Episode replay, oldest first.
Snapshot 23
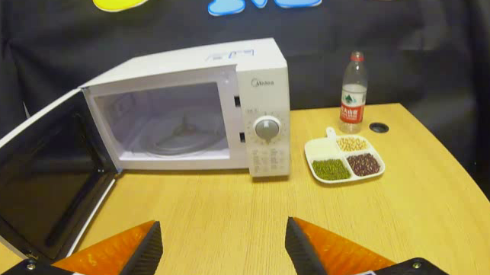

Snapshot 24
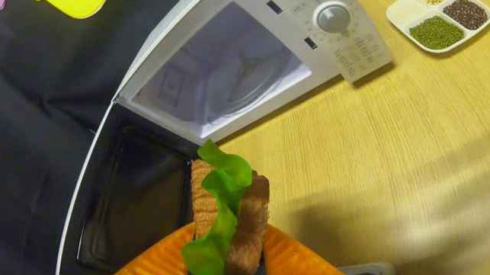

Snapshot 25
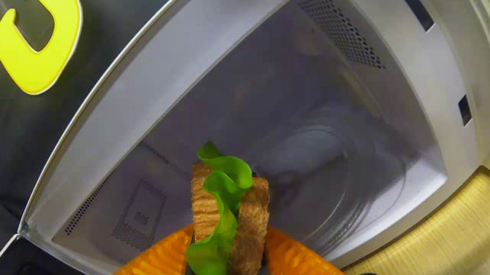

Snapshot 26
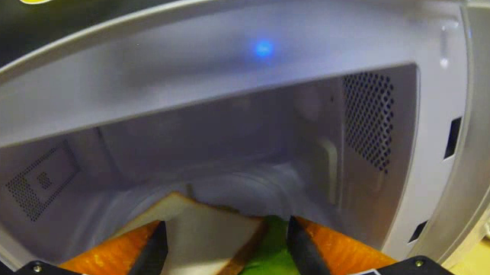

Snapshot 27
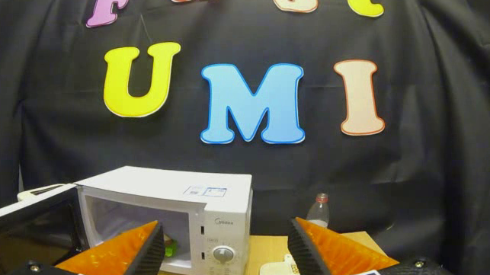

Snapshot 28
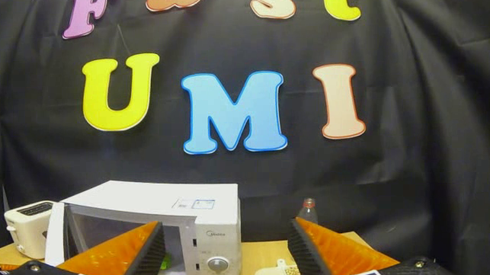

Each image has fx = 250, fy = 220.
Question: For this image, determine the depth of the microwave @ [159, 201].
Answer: 531 mm

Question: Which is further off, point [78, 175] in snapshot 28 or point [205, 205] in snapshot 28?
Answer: Point [78, 175] in snapshot 28

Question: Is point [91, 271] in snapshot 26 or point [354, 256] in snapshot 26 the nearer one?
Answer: Point [91, 271] in snapshot 26

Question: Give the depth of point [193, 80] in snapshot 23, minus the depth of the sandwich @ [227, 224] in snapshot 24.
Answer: 291 mm

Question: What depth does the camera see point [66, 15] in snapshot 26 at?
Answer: 319 mm

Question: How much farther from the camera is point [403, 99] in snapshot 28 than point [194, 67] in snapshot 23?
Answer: 415 mm

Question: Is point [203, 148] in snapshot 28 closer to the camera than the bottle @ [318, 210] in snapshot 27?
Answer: No

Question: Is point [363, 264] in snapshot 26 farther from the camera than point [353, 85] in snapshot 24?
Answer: No

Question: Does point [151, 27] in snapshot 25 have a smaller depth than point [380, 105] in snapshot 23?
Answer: Yes

